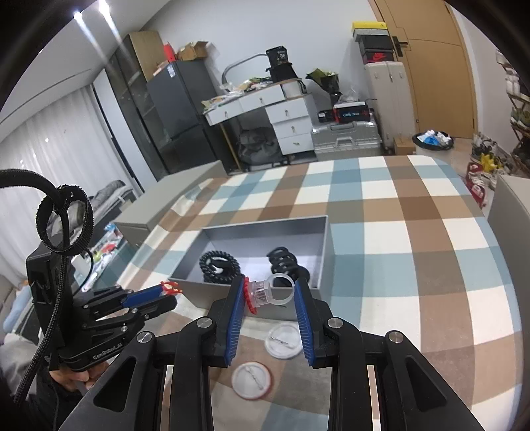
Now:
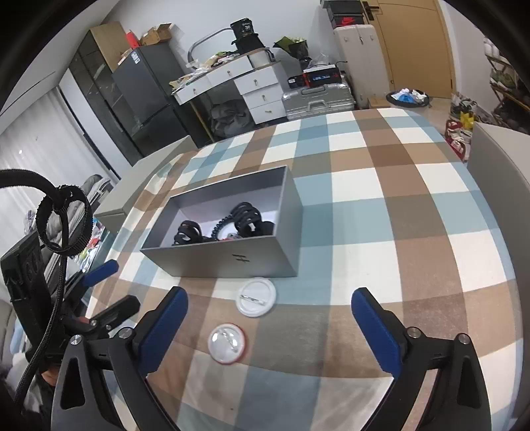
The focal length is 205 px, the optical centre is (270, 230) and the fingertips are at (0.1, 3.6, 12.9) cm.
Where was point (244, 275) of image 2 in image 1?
[274, 317]
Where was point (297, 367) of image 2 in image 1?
[319, 408]
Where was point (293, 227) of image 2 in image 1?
[328, 278]
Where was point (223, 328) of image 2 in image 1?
[249, 365]
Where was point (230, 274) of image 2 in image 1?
[260, 314]
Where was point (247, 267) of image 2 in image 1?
[279, 310]
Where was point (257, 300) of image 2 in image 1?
[286, 343]
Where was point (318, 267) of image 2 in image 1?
[347, 316]
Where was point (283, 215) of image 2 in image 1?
[324, 268]
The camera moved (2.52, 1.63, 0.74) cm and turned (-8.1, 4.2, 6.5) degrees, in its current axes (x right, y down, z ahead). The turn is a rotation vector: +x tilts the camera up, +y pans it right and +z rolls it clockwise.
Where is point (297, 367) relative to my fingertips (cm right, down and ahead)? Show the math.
Match in image 1: (319, 408)
Lens distortion: too large to triangulate
Estimated depth ≈ 13.3 cm
Right of the camera ≈ 2.1 cm
Down from the camera ≈ 10.8 cm
Offset = (right, down, depth) - fingertips = (2.1, 10.8, 13.3) - (0.1, 3.6, 12.9) = (2.0, 7.2, 0.4) cm
Would closing now pinch that exact spot? no
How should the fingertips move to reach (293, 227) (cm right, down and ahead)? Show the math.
Match in image 1: (328, 278)
Lens distortion: too large to triangulate
Estimated depth ≈ 19.2 cm
Right of the camera = (x - centre x) * depth / focal length = (293 - 270) * 19.2 / 205 = 2.2 cm
Down from the camera = (y - centre y) * depth / focal length = (227 - 230) * 19.2 / 205 = -0.3 cm
Offset = (right, down, depth) - fingertips = (2.2, -0.3, 19.2) - (0.1, 3.6, 12.9) = (2.1, -3.9, 6.3) cm
Would closing now pinch that exact spot? no
